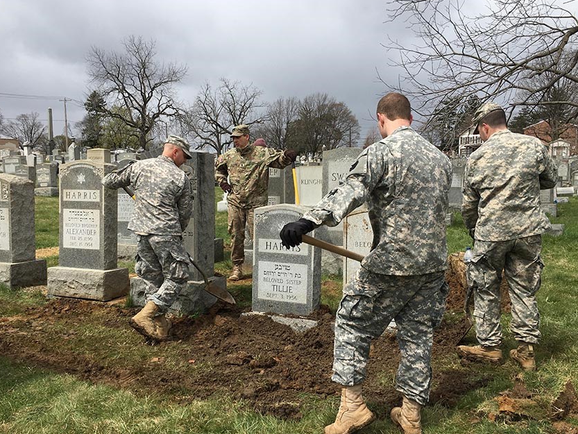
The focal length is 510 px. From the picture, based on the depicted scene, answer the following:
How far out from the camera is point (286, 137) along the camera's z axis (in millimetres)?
56804

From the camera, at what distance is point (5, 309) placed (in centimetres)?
602

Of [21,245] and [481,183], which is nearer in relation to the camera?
[481,183]

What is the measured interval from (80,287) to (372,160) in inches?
197

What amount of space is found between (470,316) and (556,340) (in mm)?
835

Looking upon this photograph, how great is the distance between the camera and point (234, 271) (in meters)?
7.89

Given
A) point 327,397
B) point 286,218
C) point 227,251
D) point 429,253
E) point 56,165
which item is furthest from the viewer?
point 56,165

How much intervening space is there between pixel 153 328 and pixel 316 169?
5.63 m

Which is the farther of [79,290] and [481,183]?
[79,290]

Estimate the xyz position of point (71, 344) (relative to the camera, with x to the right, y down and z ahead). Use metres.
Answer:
(-2.10, 1.22, 4.89)

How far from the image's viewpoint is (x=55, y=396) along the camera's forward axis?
370cm

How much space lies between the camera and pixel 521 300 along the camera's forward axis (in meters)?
4.20

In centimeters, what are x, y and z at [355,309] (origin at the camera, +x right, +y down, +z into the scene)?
(39, 55, 299)

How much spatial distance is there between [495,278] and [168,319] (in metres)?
3.26

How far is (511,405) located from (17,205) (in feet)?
21.6

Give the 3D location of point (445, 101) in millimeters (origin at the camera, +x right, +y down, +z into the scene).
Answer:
(3189, -2343, 10266)

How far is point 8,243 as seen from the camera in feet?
22.9

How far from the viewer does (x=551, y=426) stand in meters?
3.13

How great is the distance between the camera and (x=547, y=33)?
10367 mm

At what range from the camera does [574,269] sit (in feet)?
26.8

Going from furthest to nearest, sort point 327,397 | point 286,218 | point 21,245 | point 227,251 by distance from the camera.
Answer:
point 227,251, point 21,245, point 286,218, point 327,397

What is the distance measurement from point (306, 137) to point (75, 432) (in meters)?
54.6

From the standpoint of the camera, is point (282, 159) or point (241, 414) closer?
point (241, 414)
